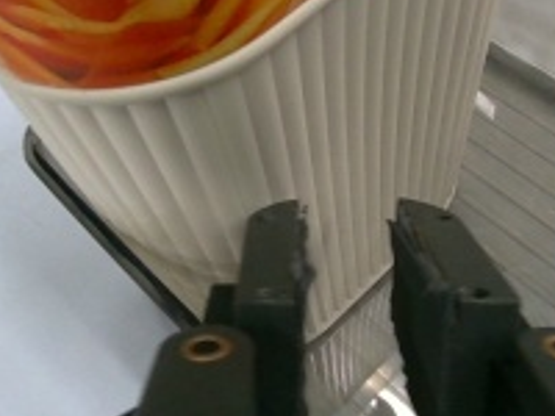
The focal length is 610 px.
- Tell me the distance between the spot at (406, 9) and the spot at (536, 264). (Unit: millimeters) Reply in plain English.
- 110 mm or so.
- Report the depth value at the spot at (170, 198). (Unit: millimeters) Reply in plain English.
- Looks like 93 mm.
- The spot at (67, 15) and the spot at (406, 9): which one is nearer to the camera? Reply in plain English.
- The nearer one is the spot at (67, 15).
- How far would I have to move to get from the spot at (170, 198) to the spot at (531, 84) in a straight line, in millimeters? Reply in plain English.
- They're about 163 mm apart.
